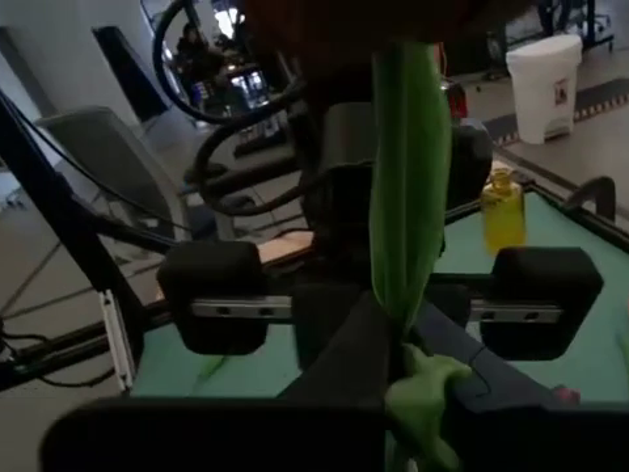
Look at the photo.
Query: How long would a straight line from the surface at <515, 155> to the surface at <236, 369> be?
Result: 2775 millimetres
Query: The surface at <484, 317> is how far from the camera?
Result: 181 millimetres
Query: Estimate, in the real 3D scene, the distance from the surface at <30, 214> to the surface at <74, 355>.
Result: 4875 millimetres
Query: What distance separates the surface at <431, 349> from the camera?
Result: 73 millimetres
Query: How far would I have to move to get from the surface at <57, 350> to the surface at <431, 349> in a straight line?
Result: 842 millimetres
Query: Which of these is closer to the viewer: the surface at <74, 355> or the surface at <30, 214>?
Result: the surface at <74, 355>
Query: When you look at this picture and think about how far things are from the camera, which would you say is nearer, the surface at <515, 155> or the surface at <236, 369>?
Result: the surface at <236, 369>
